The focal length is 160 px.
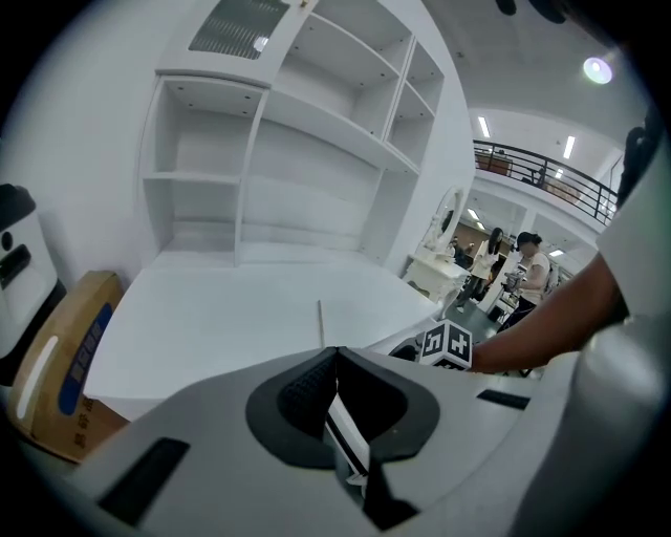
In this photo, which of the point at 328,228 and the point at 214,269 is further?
the point at 328,228

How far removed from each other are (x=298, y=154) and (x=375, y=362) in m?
0.75

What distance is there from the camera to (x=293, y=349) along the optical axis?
26.9 cm

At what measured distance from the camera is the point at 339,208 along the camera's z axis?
2.631ft

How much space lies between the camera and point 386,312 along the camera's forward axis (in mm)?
469

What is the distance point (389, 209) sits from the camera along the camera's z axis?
0.81 metres

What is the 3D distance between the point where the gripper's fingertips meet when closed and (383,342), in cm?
31.7

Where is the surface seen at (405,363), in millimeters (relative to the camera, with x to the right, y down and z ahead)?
(39, 51, 74)

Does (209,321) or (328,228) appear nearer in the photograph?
(209,321)

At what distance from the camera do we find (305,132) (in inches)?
21.09

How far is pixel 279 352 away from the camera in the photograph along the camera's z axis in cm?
25.5

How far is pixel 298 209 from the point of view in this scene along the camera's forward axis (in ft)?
2.29

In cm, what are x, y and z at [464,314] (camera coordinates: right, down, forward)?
(246.4, 83.3, 243.5)

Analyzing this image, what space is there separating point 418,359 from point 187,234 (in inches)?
32.92

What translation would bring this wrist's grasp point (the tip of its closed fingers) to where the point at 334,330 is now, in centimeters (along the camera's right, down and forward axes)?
(-0.6, 8.4, 23.4)

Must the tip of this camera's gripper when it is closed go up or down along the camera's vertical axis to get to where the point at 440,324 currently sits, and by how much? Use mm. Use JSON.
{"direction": "down", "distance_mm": 42}

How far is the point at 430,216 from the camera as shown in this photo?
4.443 ft

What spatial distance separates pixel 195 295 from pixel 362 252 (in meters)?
0.86

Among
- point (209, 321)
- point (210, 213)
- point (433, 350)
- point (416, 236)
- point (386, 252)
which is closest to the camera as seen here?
point (433, 350)

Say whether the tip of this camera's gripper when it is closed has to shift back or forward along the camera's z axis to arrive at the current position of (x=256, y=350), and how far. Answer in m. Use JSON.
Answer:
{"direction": "forward", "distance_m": 0.133}

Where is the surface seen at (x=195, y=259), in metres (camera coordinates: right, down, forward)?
(-0.431, -0.032, 0.402)

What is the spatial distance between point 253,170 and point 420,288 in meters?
1.55

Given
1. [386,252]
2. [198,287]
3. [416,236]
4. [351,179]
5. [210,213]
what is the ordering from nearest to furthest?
[198,287] < [210,213] < [351,179] < [386,252] < [416,236]

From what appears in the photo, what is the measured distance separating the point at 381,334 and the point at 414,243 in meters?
1.31

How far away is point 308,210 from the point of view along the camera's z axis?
28.57 inches

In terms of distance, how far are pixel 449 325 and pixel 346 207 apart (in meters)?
0.75

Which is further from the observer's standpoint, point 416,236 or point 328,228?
point 416,236
